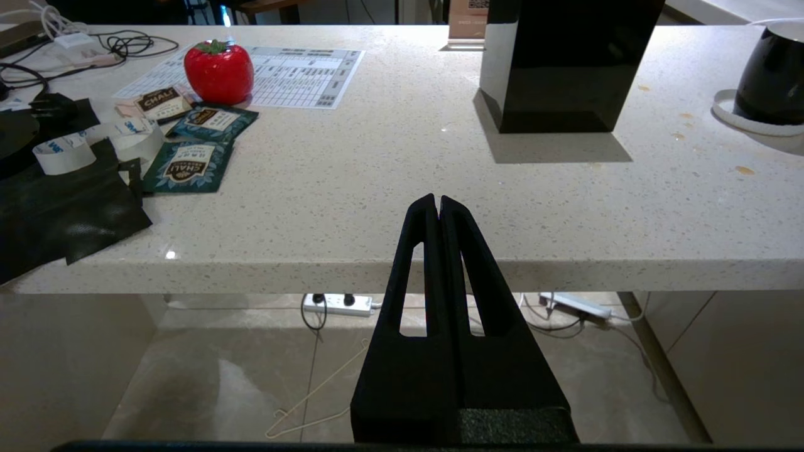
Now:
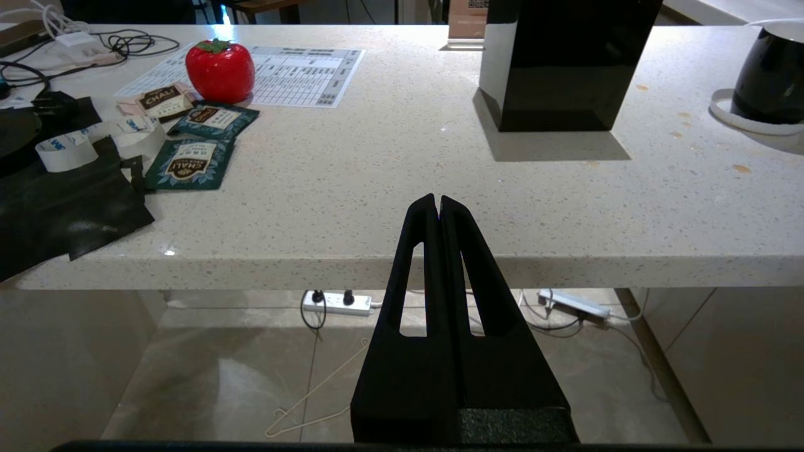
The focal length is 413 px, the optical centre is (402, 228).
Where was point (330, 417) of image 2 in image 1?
[331, 418]
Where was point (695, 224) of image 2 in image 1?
[698, 227]
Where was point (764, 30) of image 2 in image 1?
[767, 30]
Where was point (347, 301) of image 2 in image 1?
[347, 302]
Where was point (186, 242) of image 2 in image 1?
[184, 245]
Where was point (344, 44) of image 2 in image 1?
[344, 44]
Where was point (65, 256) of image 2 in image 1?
[62, 260]
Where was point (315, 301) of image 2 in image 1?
[316, 302]
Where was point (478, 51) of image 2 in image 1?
[479, 52]
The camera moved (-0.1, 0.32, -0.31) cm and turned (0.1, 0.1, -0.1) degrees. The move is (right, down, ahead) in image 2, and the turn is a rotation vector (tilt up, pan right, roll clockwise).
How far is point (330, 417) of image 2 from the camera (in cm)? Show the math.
Match in image 1: (331, 418)
Lens distortion: small
With the camera's turn undone = (331, 418) rotated by (-0.1, -0.1, 0.1) degrees = (330, 419)
Shift in y = 419 - 417 = 2 px, too small to triangulate
Depth by eye ≈ 112.5 cm
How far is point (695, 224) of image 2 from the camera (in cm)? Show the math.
Match in image 1: (698, 227)
Lens distortion: small
With the camera's turn undone = (698, 227) rotated by (-0.1, -0.1, 0.1) degrees = (697, 228)
Shift in y = 228 - 224 = 4 px, too small to triangulate
Depth by eye ≈ 35.4 cm
